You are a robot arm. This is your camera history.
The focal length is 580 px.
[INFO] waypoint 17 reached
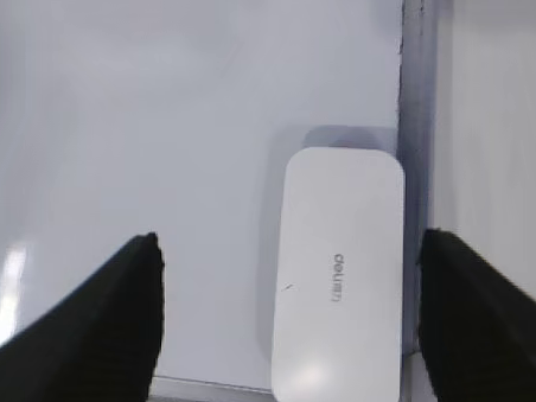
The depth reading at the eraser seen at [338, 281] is 28 cm.
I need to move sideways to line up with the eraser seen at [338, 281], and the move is 3 cm to the right.
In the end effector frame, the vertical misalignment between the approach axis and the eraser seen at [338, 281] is 10 cm down.
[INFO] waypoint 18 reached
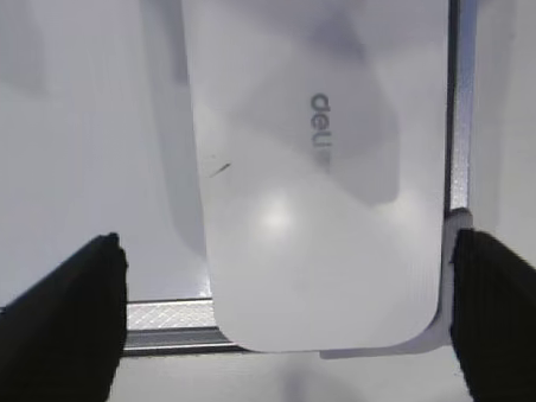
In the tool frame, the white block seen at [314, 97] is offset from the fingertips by 1 cm to the right, 3 cm up and 3 cm forward.
